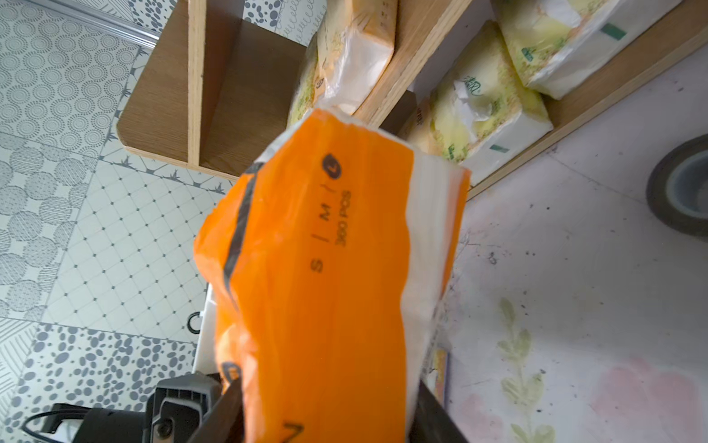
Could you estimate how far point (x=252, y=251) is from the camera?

7.2 centimetres.

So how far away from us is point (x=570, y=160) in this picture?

29.1 centimetres.

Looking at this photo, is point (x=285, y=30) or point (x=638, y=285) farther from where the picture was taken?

Point (x=285, y=30).

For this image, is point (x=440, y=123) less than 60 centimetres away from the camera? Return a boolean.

True

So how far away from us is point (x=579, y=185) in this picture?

28.0 centimetres.

